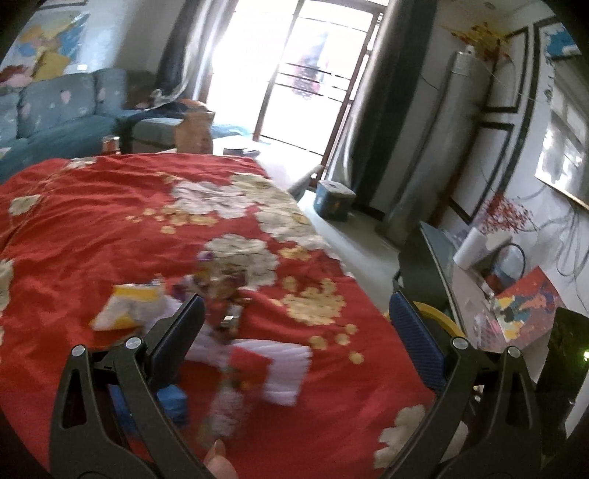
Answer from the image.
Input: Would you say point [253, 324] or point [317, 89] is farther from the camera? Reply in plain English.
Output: Point [317, 89] is farther.
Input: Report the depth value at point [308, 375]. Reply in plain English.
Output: Looks like 19.3 cm.
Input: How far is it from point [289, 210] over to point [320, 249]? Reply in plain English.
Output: Roughly 12.1 cm in a straight line.
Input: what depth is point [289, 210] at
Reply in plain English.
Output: 45.0 cm.
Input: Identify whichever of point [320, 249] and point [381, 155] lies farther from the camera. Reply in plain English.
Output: The farther one is point [381, 155].
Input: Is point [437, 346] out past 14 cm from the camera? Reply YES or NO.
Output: NO
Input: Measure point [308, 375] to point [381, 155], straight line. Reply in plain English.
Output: I get 192.8 cm.
